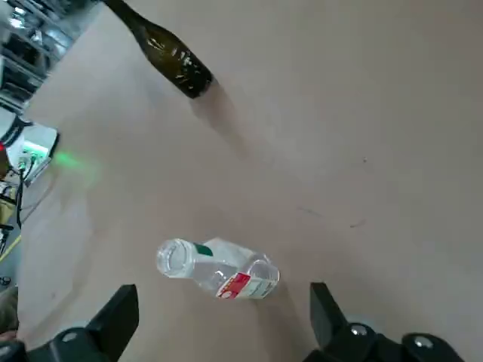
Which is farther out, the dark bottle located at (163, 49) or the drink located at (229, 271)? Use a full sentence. Of the dark bottle located at (163, 49) and the drink located at (229, 271), the one farther from the camera is the dark bottle.
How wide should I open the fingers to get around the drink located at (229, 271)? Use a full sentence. The drink located at (229, 271) has a width of 2.5 inches.
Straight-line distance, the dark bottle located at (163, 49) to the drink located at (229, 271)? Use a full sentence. The dark bottle located at (163, 49) and the drink located at (229, 271) sit about 20.2 inches from each other.
